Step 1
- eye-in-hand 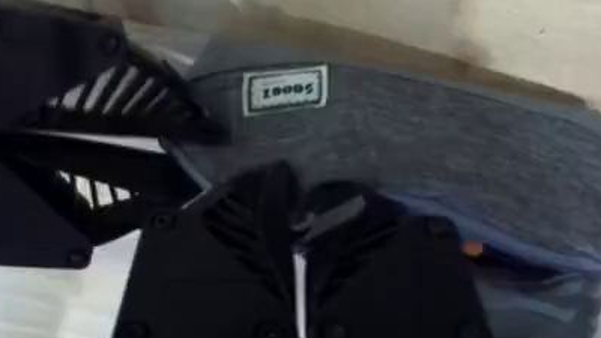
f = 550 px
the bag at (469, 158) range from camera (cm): 23
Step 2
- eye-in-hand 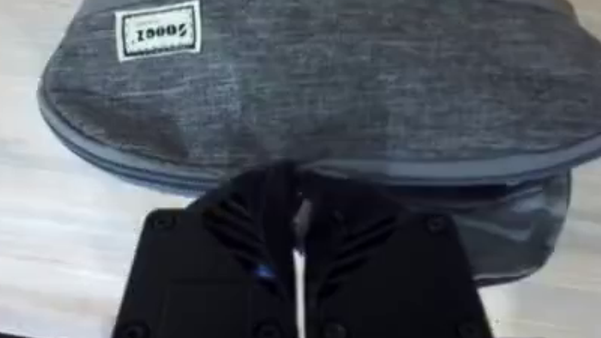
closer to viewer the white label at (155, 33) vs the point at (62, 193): white label at (155, 33)
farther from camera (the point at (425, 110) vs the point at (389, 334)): point at (425, 110)
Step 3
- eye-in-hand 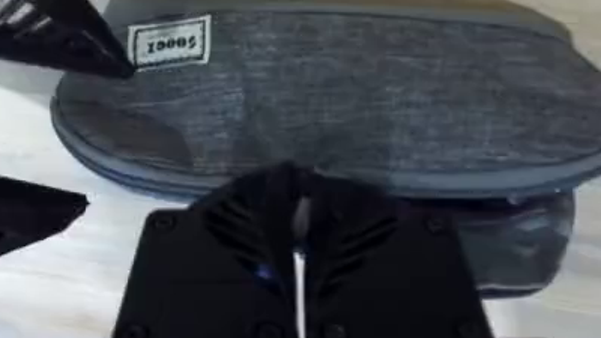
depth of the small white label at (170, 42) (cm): 22
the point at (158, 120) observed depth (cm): 22
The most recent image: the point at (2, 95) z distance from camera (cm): 31
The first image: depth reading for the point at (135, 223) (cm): 21
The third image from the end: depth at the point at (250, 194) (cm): 16
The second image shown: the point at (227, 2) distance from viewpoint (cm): 22
